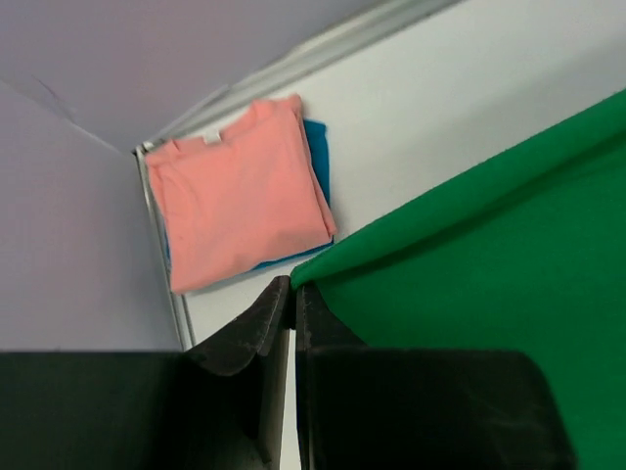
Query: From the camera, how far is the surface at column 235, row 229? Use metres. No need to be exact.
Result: About 0.50 m from the camera.
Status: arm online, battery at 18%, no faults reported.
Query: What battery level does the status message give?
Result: 18%
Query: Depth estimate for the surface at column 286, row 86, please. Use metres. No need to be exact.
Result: I'd estimate 0.58 m.
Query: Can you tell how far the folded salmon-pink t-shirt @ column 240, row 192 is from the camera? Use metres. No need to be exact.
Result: I'd say 0.51 m.
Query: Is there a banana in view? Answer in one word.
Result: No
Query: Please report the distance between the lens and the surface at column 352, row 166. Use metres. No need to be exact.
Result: Estimated at 0.53 m.
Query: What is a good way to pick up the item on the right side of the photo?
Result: Pinch an edge and lift gently
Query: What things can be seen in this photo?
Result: Folded pink cloth, blue cloth, green cloth, black gripper
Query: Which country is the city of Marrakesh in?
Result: Morocco
